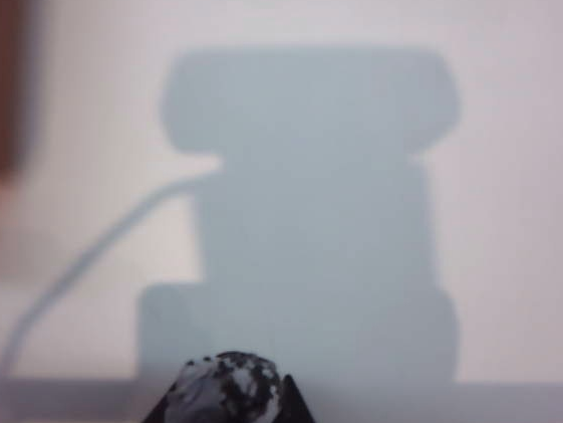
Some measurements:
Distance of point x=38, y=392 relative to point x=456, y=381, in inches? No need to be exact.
5 inches
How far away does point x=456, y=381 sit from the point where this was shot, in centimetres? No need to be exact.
14 centimetres
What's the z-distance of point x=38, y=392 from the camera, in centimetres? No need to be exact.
14 centimetres
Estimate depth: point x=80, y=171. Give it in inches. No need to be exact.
5 inches
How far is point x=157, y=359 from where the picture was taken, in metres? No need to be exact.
0.14 metres
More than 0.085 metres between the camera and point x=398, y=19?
yes
